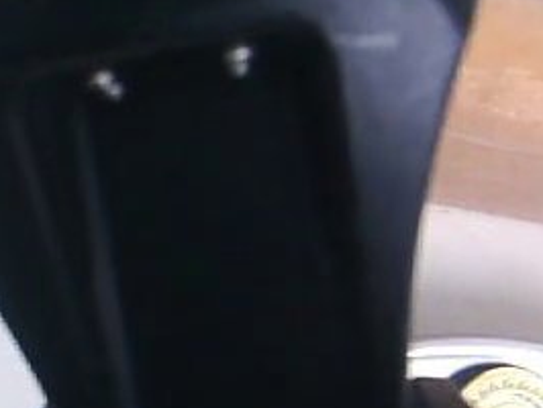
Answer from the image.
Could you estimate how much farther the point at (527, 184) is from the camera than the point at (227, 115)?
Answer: 20.3 cm.
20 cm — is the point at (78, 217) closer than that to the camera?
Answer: Yep.
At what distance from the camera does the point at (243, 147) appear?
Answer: 7.4 cm.
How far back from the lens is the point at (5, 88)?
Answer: 7.0 cm.
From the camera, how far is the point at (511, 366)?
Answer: 26.8 cm.
